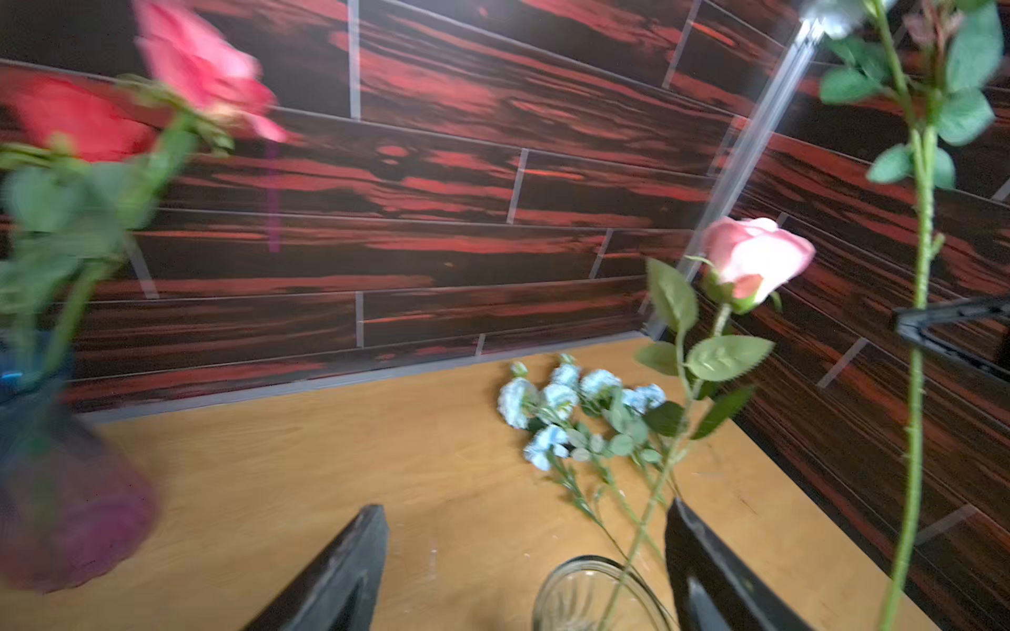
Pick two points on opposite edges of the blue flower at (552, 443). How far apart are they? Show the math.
Real size ~ 6.9 cm
Edge pixels: (528, 460), (566, 434)
Size in the image = sqrt((566 - 528)**2 + (460 - 434)**2) = 46 px
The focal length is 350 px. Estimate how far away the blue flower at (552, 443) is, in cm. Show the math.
Depth = focal length * real size / size in the image = 350 * 6.9 / 46 = 52.5 cm
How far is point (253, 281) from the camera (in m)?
0.445
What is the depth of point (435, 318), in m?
0.618
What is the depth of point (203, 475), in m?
0.434
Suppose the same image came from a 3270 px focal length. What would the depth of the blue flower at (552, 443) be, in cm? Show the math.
Depth = focal length * real size / size in the image = 3270 * 6.9 / 46 = 490.5 cm
